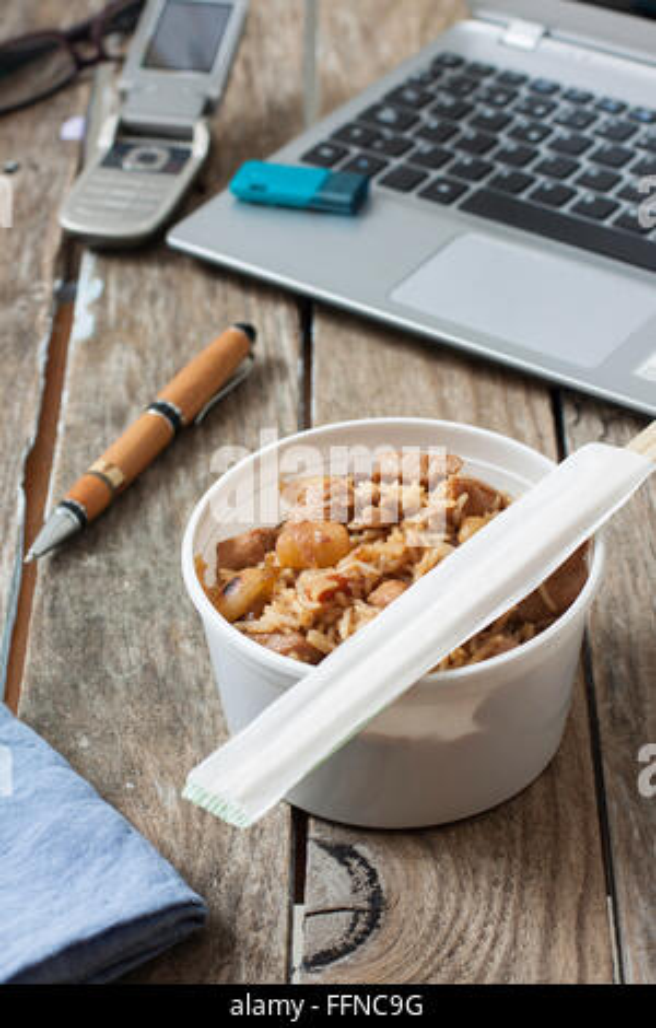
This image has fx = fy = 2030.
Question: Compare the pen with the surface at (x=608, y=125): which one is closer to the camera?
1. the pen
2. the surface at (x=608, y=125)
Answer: 1.

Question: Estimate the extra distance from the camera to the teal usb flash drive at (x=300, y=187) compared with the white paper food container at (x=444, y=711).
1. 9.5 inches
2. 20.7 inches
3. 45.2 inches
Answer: 1.

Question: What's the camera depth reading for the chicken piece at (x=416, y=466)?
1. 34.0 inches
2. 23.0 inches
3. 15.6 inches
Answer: 2.

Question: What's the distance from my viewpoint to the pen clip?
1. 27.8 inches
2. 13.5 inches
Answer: 1.

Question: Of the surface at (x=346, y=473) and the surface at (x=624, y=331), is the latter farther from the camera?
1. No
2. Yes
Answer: 2.

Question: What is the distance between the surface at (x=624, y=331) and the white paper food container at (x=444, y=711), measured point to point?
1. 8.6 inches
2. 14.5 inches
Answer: 1.

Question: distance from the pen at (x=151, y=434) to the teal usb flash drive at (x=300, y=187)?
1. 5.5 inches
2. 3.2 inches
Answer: 1.

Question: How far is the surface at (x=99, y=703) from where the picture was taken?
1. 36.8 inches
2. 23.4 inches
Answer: 2.

